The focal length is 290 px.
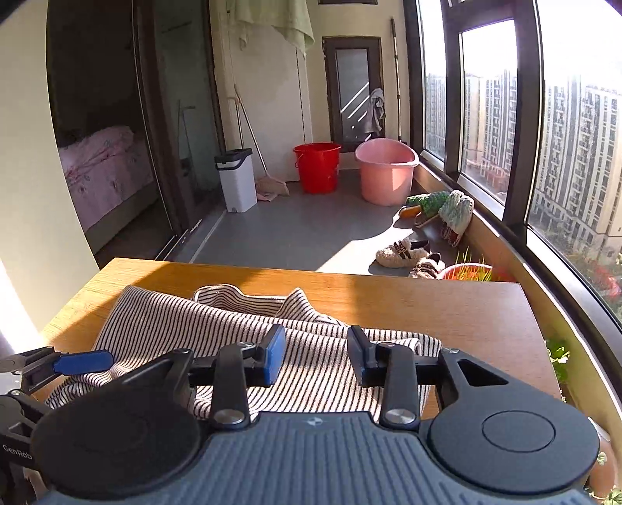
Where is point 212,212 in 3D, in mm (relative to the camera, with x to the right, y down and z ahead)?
(-707, -338, 1846)

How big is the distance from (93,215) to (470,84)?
7.482 feet

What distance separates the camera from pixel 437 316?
0.250 meters

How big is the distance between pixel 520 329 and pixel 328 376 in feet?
0.617

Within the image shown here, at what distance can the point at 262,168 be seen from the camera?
2102mm

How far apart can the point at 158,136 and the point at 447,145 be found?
160.7 centimetres

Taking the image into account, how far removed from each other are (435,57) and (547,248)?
1.506m

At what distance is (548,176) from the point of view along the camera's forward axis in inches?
29.21

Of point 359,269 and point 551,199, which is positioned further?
point 359,269

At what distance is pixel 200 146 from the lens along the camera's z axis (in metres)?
1.935

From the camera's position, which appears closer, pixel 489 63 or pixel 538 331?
pixel 538 331

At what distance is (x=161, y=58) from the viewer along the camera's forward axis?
104.6 cm

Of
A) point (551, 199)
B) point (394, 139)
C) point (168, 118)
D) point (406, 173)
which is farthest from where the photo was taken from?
point (394, 139)

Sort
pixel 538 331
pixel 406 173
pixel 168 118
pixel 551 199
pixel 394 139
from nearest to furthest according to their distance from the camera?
pixel 538 331
pixel 551 199
pixel 168 118
pixel 406 173
pixel 394 139

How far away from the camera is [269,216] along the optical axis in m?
1.765

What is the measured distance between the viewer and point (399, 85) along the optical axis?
183.1cm

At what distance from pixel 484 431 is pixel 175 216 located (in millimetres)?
1684

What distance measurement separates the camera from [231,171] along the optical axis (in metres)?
1.678

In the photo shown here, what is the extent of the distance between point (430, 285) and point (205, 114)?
2185 millimetres

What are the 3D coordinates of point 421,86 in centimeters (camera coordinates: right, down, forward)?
(78.2, -131.9, 176.1)

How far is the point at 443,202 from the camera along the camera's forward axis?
1.357 metres

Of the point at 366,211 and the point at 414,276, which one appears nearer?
the point at 414,276

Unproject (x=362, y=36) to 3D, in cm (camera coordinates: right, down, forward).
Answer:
(34.1, -169.9, 165.3)
